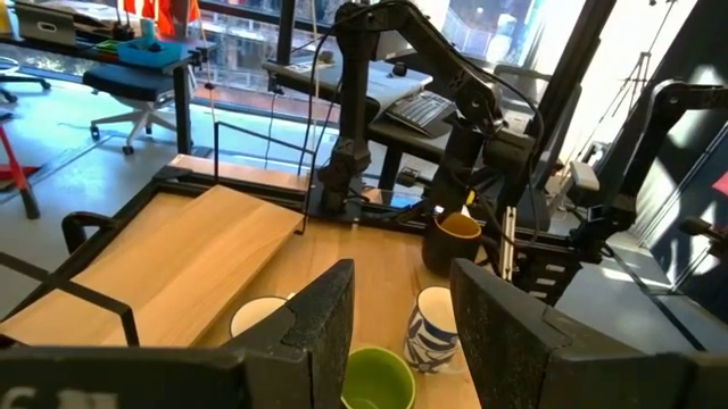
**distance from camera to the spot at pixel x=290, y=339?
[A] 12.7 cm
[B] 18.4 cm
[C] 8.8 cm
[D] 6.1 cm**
D

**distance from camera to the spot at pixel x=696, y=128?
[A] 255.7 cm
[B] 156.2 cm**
A

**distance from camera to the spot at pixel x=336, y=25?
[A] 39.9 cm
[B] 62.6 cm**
B

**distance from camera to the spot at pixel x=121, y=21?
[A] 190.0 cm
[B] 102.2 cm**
A

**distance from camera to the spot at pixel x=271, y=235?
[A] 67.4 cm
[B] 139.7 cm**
A

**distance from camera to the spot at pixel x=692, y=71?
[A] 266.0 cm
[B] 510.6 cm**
A

